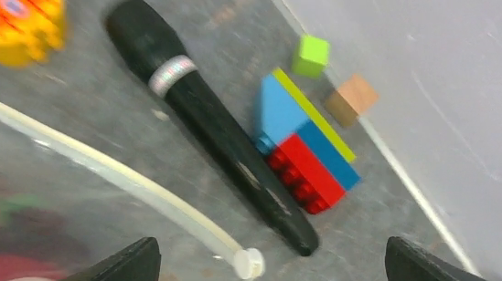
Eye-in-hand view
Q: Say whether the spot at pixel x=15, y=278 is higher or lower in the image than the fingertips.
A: The spot at pixel x=15, y=278 is lower in the image.
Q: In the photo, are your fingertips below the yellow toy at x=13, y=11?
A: Yes.
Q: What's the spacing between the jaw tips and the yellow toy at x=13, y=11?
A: 25.7 cm from the fingertips.
